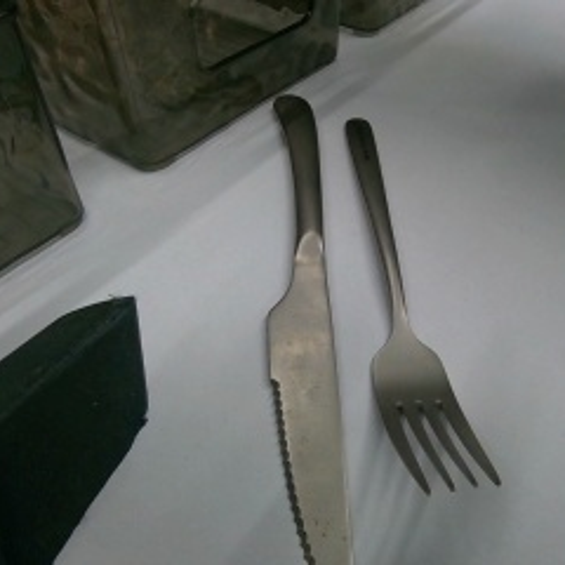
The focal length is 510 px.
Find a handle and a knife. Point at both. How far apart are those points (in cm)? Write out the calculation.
Handle: at (363, 151), depth ≈ 23.6 cm
Knife: at (302, 335), depth ≈ 16.6 cm
Offset in the image plane ≈ 8.1 cm
Depth offset = 23.6 − 16.6 = 7.0 cm
Total distance = √(offset in the image plane² + depth offset²) = √(8.1² + 7.0²) = 10.7 cm
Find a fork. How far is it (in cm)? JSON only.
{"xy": [415, 396], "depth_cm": 15.3}
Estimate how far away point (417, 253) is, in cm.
19.8
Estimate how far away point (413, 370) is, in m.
0.160
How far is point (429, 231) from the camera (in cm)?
20.7
